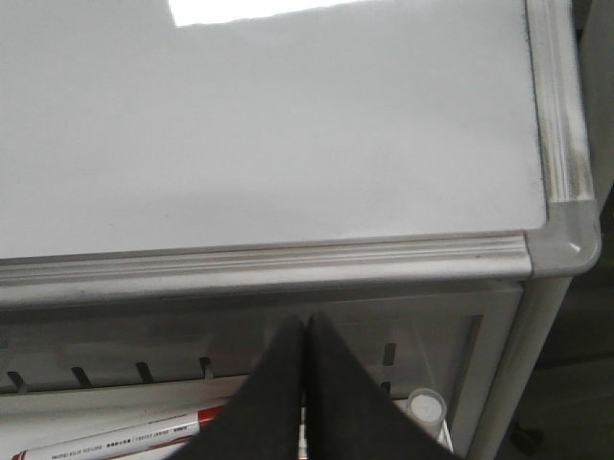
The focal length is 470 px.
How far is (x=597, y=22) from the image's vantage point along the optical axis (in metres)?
0.217

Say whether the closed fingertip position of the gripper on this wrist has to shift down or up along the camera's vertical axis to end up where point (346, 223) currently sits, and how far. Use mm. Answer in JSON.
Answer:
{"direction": "up", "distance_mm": 30}

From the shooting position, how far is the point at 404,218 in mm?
208

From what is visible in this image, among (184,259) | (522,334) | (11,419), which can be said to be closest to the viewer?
(184,259)

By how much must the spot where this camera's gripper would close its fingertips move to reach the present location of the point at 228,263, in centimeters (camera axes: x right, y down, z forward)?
(-3.6, -1.4, 8.3)

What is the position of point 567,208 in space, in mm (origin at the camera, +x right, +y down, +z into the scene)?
(114, -5, 210)

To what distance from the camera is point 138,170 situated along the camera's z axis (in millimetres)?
205

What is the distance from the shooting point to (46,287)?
0.640 feet

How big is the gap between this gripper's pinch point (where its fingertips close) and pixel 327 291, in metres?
0.108

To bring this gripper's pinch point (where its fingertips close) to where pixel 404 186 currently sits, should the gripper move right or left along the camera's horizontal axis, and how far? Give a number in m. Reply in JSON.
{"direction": "right", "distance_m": 0.041}

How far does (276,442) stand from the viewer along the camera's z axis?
0.064 meters

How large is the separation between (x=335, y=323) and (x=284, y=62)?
5.52 inches

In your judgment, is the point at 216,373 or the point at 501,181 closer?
the point at 501,181

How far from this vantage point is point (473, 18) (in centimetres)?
21.7

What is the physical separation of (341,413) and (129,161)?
0.166m

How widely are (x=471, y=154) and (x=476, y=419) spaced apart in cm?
22.6

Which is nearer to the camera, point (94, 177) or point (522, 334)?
point (94, 177)

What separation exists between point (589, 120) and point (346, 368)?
0.655 ft

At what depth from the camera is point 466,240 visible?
0.208 m

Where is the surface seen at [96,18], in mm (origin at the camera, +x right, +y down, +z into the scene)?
(-95, -90, 211)

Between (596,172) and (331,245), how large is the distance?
135mm

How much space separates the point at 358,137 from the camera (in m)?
0.210

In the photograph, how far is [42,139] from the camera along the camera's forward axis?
20.4cm

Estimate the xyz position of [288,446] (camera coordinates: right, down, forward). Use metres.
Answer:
(-0.003, 0.030, 0.063)

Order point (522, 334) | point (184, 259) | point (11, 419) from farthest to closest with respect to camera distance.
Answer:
point (11, 419) > point (522, 334) > point (184, 259)

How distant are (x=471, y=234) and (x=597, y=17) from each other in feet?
0.379

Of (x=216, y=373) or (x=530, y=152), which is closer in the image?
(x=530, y=152)
